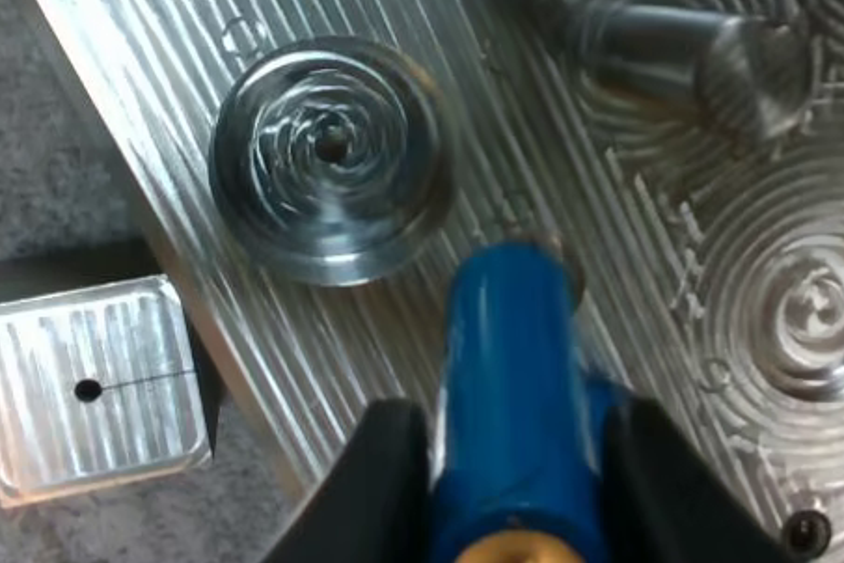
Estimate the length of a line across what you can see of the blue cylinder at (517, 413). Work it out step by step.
Actual span ~ 1.4 cm
Endpoints: (444, 413), (589, 413)
Apparent span = 589 - 444 = 145 px
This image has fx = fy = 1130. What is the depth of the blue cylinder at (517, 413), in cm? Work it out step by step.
Depth = focal length * actual span / apparent span = 1130 * 1.4 / 145 = 10.9 cm
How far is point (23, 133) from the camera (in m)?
0.230
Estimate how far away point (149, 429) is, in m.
0.215
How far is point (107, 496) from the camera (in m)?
0.246
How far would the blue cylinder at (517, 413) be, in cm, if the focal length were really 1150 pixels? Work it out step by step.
Depth = focal length * actual span / apparent span = 1150 * 1.4 / 145 = 11.1 cm
